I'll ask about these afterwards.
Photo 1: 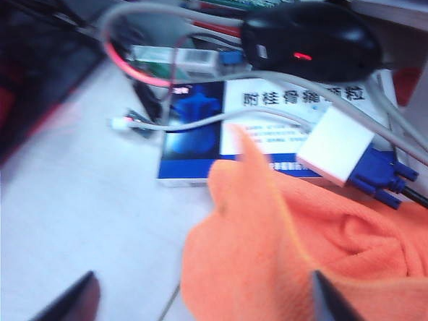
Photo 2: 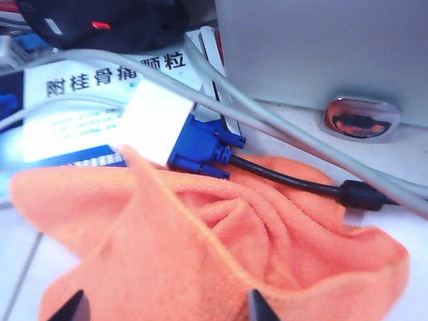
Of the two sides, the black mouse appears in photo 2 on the left.
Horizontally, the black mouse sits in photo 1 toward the right.
